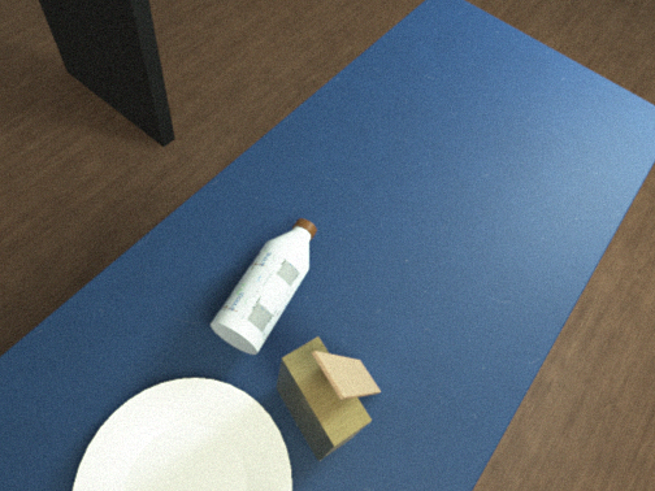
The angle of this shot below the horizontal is 61 deg.
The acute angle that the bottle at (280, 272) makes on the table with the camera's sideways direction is 62 deg.
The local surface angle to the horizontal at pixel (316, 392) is 0 deg.
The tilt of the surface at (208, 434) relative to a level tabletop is 1 deg.
